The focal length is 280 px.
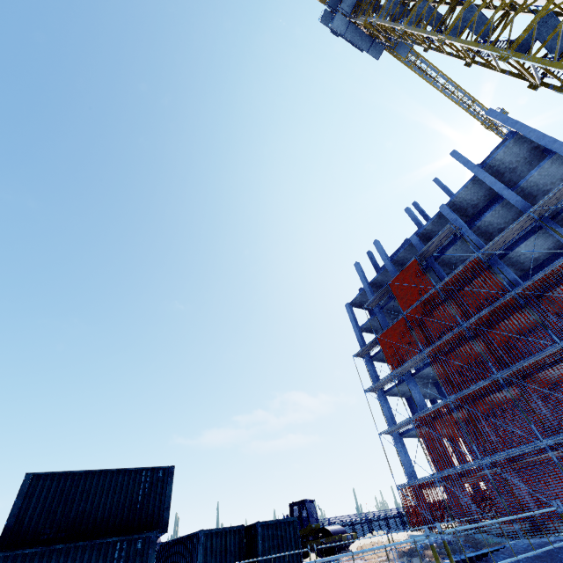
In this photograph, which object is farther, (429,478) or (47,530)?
(429,478)

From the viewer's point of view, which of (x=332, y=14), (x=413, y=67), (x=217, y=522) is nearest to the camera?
(x=332, y=14)

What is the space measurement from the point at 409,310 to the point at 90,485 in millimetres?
25268

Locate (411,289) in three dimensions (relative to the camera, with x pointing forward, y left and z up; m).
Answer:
(26.42, -12.18, -0.78)

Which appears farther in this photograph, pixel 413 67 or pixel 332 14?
pixel 413 67

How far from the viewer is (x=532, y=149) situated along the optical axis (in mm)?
24484

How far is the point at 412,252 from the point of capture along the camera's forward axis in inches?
1249

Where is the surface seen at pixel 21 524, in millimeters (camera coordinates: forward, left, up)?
(11133, 10280, -9619)

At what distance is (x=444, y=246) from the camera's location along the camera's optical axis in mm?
31156

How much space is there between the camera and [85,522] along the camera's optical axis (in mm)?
11875

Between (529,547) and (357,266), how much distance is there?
92.0ft

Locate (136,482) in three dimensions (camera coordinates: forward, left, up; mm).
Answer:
(13398, 6888, -9567)

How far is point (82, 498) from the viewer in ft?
40.4

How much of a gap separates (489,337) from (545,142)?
15155mm

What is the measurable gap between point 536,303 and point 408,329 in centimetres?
1163

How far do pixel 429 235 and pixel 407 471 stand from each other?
22890mm

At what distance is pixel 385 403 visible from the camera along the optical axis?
28.6 metres

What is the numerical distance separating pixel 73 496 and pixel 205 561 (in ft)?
22.0

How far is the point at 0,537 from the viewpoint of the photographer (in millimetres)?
10688

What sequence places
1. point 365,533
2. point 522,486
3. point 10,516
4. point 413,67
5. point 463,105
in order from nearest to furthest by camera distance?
point 10,516 < point 522,486 < point 365,533 < point 413,67 < point 463,105

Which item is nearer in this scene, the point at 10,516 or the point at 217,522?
the point at 10,516

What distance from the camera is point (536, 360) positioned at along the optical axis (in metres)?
17.1

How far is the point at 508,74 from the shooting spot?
44.7 feet
